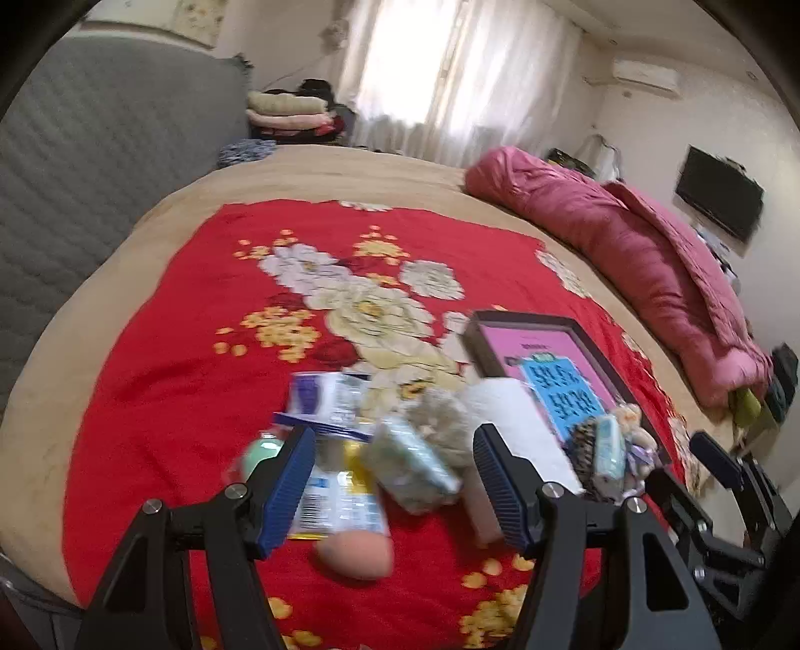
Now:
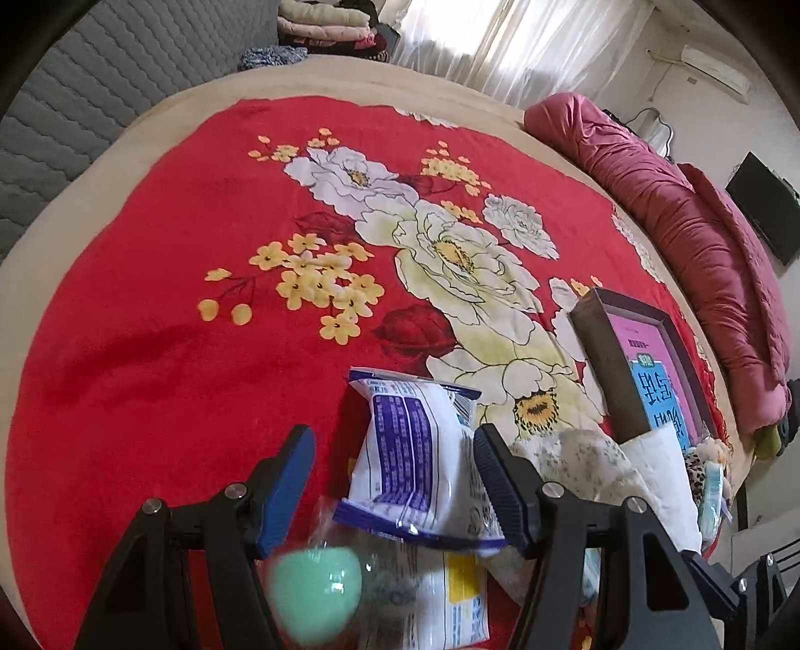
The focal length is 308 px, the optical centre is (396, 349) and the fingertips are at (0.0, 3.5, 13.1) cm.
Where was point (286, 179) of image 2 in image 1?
[260, 272]
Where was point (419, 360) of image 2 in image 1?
[337, 368]
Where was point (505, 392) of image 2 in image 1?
[392, 382]
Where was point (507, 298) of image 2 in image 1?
[404, 330]
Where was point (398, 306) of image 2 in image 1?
[328, 341]
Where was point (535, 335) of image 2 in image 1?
[422, 349]
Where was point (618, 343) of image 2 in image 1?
[490, 346]
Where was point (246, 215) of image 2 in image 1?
[235, 298]
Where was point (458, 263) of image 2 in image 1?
[371, 314]
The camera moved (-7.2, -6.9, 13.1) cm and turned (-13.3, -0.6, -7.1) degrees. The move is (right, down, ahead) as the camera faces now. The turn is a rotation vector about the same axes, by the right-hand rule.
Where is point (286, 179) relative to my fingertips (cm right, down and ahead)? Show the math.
Match in image 1: (260, 272)
Lens distortion: too large to triangulate
Depth ≈ 25.5 cm
Right of the camera ≈ -10.8 cm
Down from the camera ≈ -16.7 cm
From the fingertips = (right, down, depth) - fingertips = (-10.8, -16.7, 25.5) - (0.0, 3.5, 13.1) = (-10.8, -20.2, 12.4) cm
Would the fingertips close on that exact spot? no
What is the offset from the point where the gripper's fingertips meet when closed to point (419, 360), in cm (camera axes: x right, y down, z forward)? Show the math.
Match in image 1: (337, 368)
Lens distortion: small
Without the rotation = (337, 368) rotated by (13.3, 0.6, 7.1) degrees = (342, 289)
Disparity in x = 342 - 419 = -77 px
Pixels from centre = 342 - 396 = -54 px
Depth = (focal length * move right - pixels from centre * move ahead) / disparity = (308 * (-7.2) - (-54) * 13.1) / (-77) = (-2217.6 - (-707.4)) / (-77) = -1510.2 / (-77) = 19.6 cm
Right of the camera = (x - centre x) * depth / focal length = (419 - 396) * 19.6 / 308 = 1.5 cm
Down from the camera = (y - centre y) * depth / focal length = (360 - 349) * 19.6 / 308 = 0.7 cm
From the fingertips = (right, down, depth) - fingertips = (1.5, 0.7, 19.6) - (0.0, 3.5, 13.1) = (1.5, -2.8, 6.5) cm
Would the fingertips close on that exact spot? no
